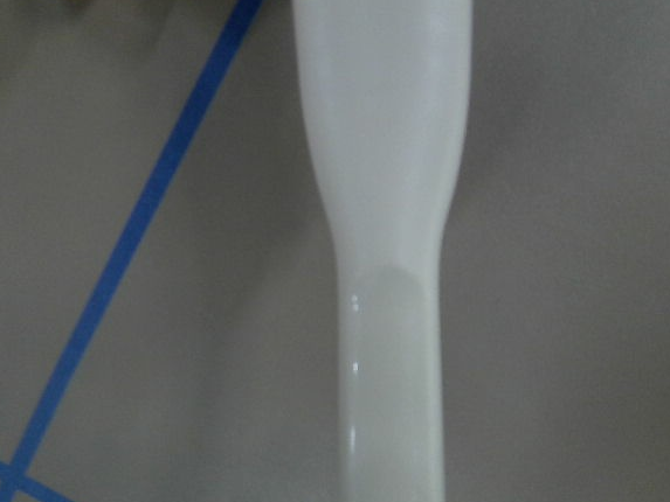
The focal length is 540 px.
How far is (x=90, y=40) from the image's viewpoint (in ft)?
0.80

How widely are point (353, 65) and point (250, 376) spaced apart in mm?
176

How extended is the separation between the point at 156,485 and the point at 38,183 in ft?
0.54

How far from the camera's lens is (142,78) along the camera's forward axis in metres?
0.24

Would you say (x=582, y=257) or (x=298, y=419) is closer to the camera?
(x=582, y=257)

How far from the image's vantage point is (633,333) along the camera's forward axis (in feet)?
0.81

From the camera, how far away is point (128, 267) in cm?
26.1

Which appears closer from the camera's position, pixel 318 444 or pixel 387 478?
pixel 387 478

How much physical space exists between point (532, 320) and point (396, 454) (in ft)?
0.48

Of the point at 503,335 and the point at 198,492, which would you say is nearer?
the point at 503,335

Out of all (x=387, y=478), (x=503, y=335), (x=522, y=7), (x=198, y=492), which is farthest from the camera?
(x=198, y=492)

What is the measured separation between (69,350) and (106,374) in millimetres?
22

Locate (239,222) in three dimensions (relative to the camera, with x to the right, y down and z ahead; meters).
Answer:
(-0.045, -0.013, 0.252)

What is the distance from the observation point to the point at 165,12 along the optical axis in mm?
237

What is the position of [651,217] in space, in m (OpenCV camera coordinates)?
(0.139, -0.015, 0.237)

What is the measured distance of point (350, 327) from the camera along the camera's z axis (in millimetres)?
133

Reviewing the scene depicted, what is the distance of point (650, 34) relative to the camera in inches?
8.79

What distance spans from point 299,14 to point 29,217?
0.19 meters

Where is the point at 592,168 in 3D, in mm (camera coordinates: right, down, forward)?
(112, -36, 235)

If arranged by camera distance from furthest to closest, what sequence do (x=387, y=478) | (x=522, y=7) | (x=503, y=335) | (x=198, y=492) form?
(x=198, y=492)
(x=503, y=335)
(x=522, y=7)
(x=387, y=478)

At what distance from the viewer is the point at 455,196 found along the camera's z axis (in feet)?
0.80

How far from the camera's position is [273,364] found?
265 mm

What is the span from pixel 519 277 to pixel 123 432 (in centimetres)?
21.2
